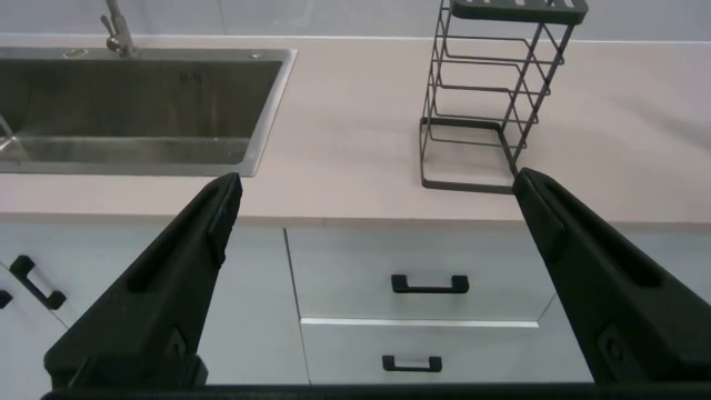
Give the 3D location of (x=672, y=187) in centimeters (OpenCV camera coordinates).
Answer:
(40.0, -2.5, 45.8)

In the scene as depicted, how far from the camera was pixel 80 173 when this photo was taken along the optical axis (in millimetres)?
447

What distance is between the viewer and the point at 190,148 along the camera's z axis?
78.9cm

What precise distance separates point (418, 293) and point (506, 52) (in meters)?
0.610

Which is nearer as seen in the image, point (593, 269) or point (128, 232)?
point (593, 269)

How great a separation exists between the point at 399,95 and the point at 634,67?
55.4 centimetres

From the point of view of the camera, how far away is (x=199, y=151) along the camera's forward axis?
0.784 m

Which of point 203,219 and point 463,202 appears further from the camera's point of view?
point 463,202

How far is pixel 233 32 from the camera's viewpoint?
0.832 m

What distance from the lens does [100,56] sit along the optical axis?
72.9 cm

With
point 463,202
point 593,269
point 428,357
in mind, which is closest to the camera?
point 593,269

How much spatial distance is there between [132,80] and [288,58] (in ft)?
1.067

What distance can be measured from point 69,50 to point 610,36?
123.0 centimetres

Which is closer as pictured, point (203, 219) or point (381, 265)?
point (203, 219)

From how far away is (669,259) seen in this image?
0.472 metres

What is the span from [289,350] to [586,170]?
53.3 cm

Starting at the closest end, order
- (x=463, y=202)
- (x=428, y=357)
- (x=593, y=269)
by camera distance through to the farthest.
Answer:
(x=593, y=269), (x=463, y=202), (x=428, y=357)

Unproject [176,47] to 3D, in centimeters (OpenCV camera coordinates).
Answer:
(-39.0, -34.7, 78.1)

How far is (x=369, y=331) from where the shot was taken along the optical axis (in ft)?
1.889

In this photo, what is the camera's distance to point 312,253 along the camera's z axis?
18.03 inches

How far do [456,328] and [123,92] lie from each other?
2.613 feet

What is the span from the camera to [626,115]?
0.603 meters

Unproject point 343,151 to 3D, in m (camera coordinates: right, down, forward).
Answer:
(-0.017, -0.074, 0.490)
